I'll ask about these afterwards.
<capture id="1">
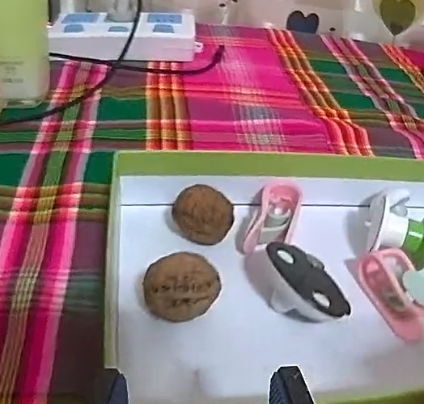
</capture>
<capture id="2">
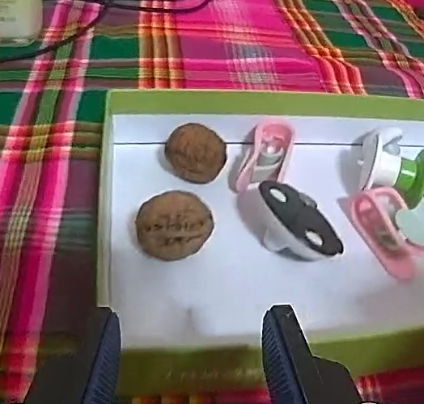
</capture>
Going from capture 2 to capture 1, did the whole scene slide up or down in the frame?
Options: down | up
down
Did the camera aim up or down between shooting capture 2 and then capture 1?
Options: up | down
up
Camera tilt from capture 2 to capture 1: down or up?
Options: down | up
up
